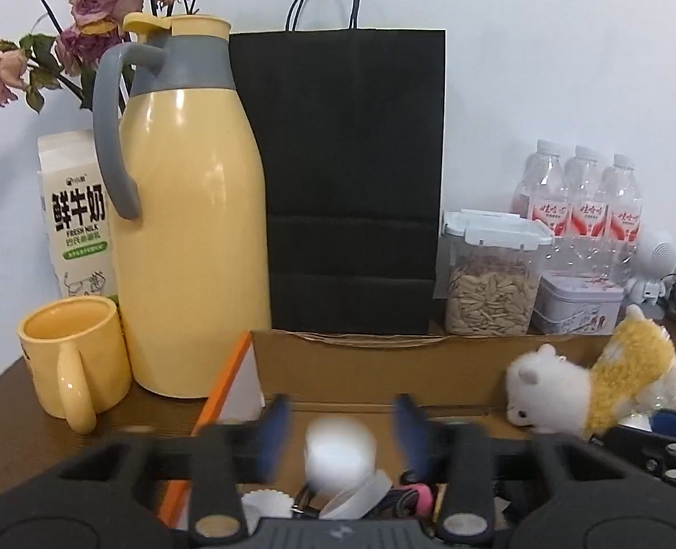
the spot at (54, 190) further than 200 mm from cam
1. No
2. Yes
2
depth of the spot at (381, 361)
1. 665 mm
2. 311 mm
2
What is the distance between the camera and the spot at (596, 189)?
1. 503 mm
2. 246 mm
1
